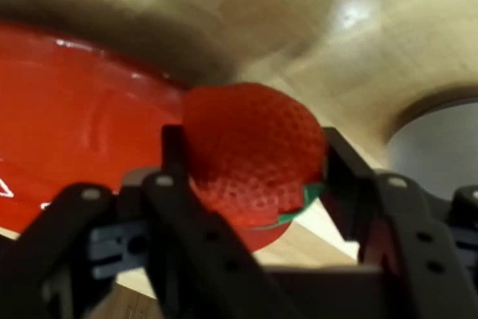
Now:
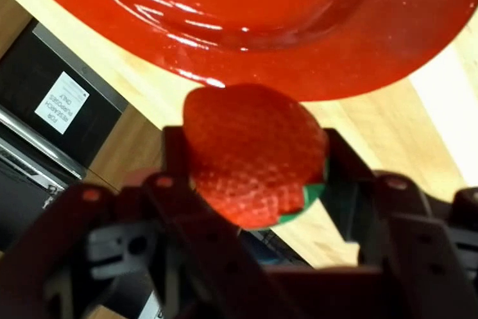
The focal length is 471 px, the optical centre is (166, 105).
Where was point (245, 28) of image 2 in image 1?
hidden
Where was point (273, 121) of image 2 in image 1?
moved
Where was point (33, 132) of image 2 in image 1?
hidden
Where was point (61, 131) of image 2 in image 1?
hidden
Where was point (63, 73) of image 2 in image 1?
hidden
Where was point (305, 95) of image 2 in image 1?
hidden
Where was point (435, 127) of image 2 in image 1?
[333, 246]
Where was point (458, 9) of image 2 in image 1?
hidden
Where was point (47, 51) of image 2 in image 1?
hidden
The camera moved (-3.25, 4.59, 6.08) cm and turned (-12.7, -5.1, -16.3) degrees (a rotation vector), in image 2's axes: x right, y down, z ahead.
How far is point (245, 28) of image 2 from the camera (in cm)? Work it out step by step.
Match in image 1: hidden, so can't triangulate
Depth by eye ~ 26.8 cm
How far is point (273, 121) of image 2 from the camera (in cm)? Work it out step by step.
Match in image 1: it moved, so can't triangulate
Depth by eye ~ 14.5 cm
